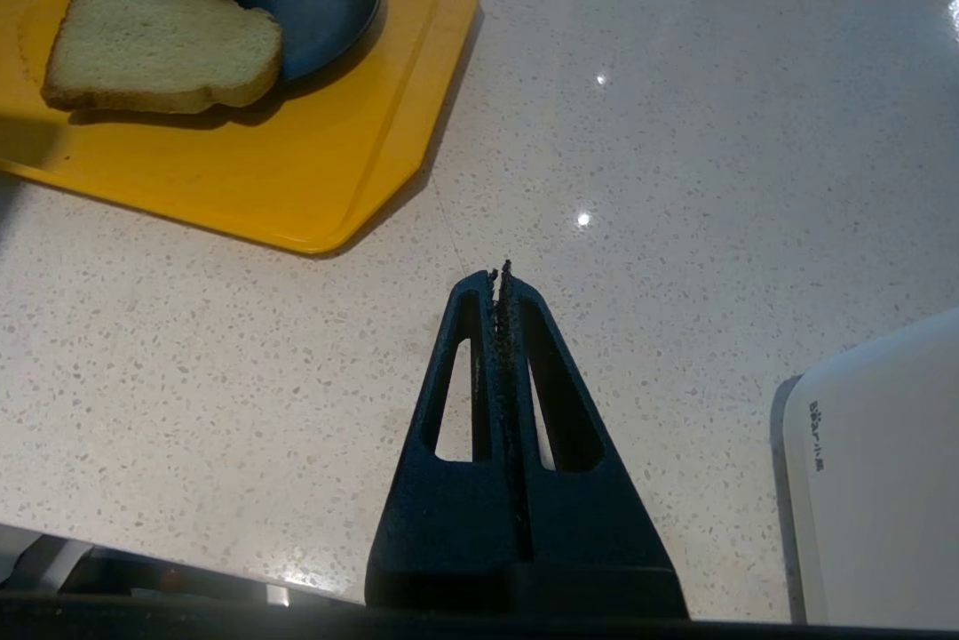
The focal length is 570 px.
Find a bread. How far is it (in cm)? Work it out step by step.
Position in the image: (170, 56)
Opposite edges: (50, 56), (281, 56)
Apparent size = 281 - 50 = 231 px
Actual size ~ 13.1 cm
Distance = focal length * actual size / apparent size = 570 * 13.1 / 231 = 32.3 cm
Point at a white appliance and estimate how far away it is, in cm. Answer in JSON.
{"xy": [895, 407], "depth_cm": 23.7}
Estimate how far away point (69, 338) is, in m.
0.30
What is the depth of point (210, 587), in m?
0.28
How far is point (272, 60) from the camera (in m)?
0.36
